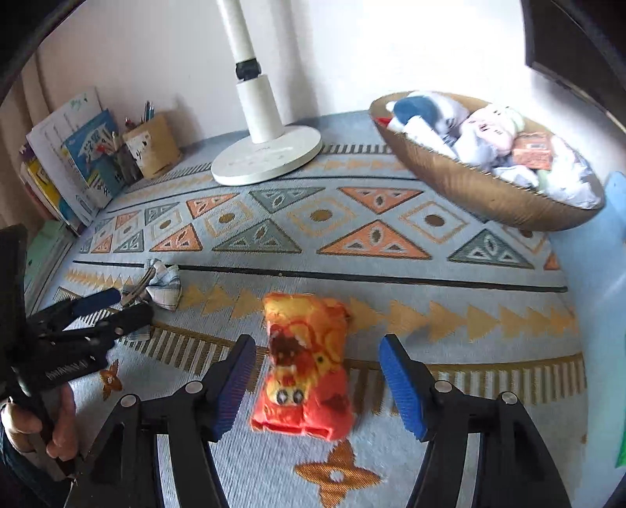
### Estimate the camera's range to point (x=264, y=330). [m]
~0.151 metres.

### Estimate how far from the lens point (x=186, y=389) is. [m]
~0.070 metres.

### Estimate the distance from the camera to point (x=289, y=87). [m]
~0.292 metres.

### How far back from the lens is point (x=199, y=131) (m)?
~0.374 metres.

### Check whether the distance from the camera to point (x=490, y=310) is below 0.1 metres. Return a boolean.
False

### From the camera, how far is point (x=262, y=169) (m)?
~0.250 metres.

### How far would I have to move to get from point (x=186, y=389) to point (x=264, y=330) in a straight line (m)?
~0.082 metres.

